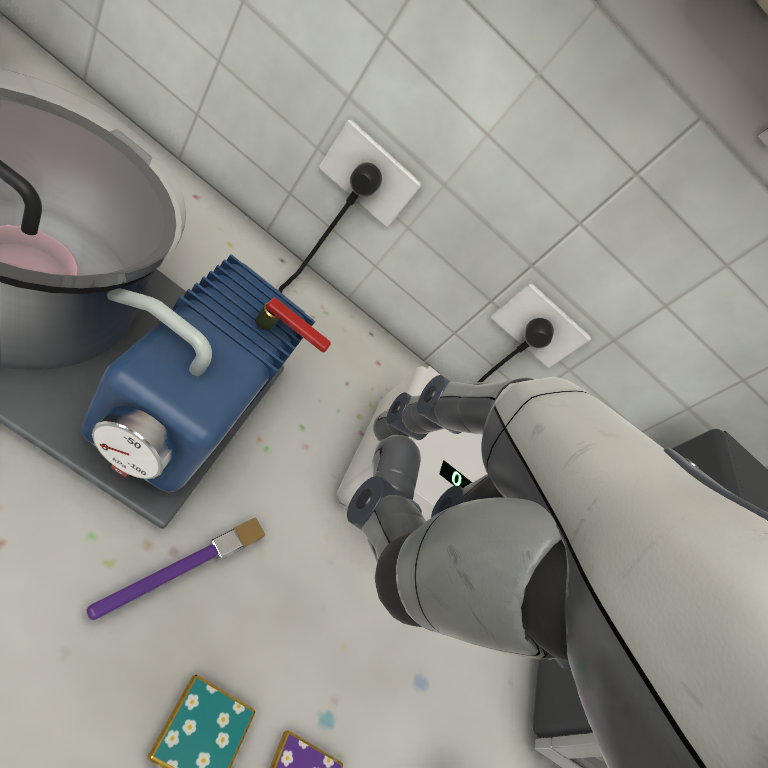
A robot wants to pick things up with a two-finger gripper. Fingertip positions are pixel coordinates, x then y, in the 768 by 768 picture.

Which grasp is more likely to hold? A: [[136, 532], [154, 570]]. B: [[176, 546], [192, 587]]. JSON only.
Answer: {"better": "B", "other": "misses"}

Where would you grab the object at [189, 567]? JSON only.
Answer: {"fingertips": [[175, 548], [192, 584]]}

